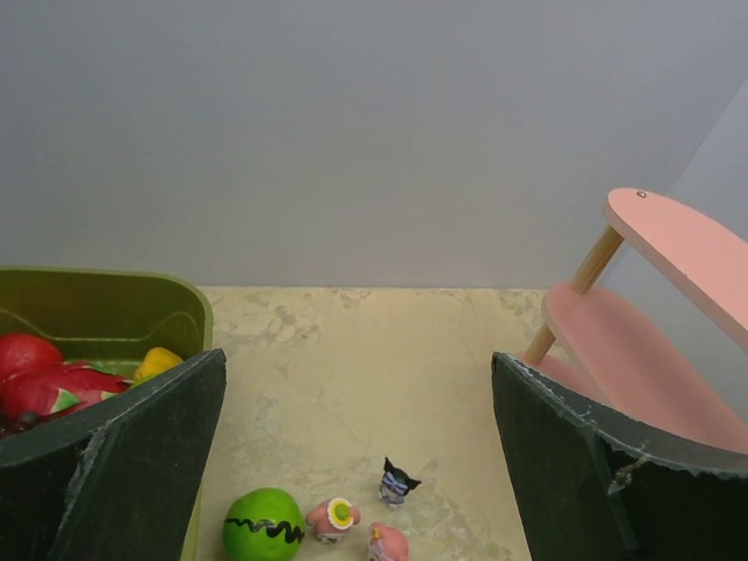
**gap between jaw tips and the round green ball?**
374 mm

